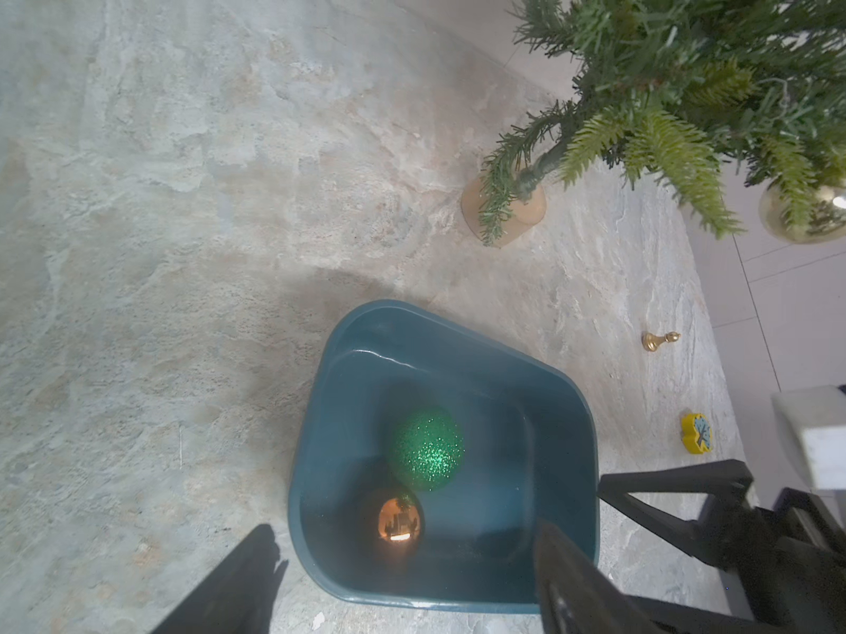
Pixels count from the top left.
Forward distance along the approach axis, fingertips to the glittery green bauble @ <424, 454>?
113 mm
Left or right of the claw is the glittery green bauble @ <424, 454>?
right
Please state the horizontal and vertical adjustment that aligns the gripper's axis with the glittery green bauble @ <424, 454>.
10 mm right / 86 mm down
